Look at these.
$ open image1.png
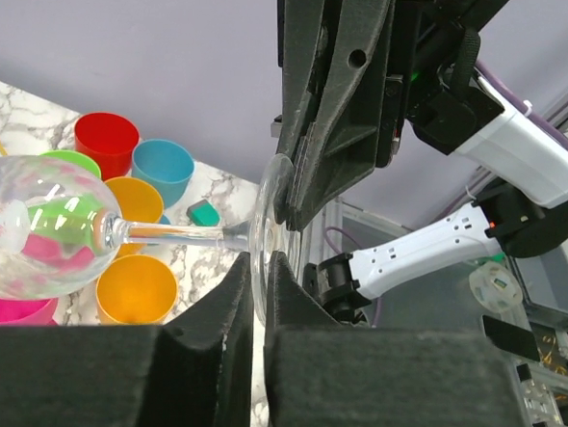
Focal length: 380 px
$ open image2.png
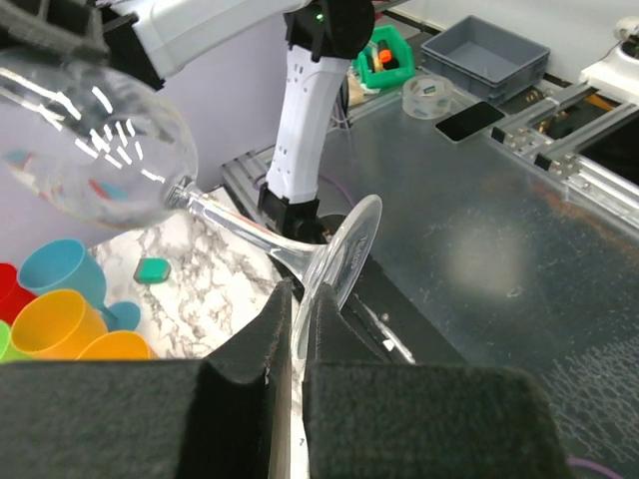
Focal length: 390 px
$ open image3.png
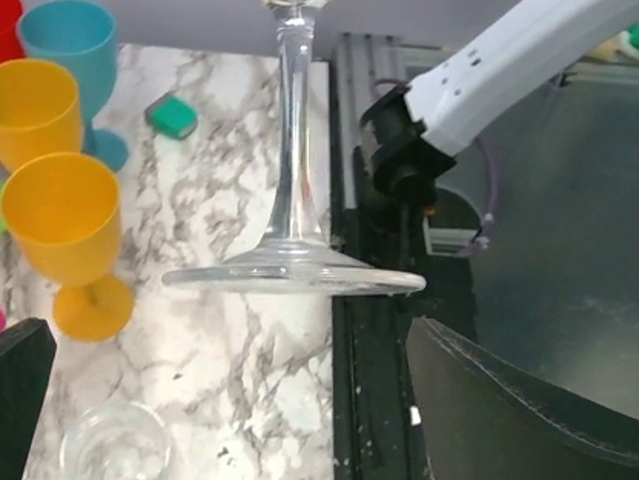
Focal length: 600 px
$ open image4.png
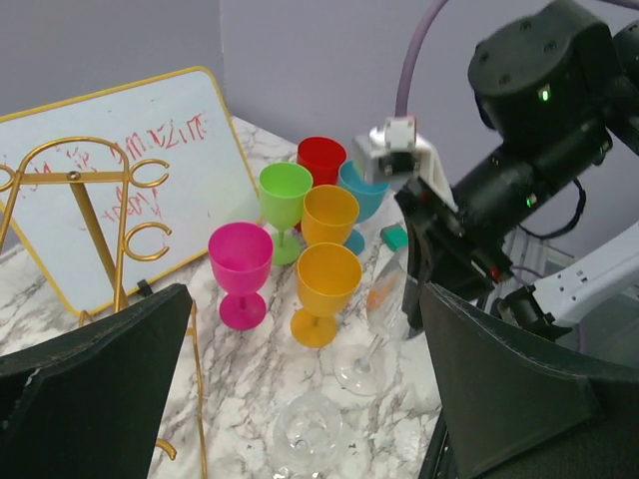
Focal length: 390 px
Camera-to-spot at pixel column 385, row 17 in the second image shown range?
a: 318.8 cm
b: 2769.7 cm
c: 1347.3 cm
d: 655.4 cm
a
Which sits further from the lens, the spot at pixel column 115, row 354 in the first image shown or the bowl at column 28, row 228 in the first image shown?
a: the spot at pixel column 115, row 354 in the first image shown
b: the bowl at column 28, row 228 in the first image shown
b
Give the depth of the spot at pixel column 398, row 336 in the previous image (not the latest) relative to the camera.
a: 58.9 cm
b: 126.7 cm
a
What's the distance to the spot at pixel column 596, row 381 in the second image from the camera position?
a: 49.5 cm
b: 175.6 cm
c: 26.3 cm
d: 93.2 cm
a
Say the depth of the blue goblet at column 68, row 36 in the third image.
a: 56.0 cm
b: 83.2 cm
a
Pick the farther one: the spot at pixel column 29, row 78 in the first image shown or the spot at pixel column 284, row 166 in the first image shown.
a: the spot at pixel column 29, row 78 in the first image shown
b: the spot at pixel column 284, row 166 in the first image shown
a
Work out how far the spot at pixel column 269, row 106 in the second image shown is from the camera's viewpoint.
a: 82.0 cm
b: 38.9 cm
a
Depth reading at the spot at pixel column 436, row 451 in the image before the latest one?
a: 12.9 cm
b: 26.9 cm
a
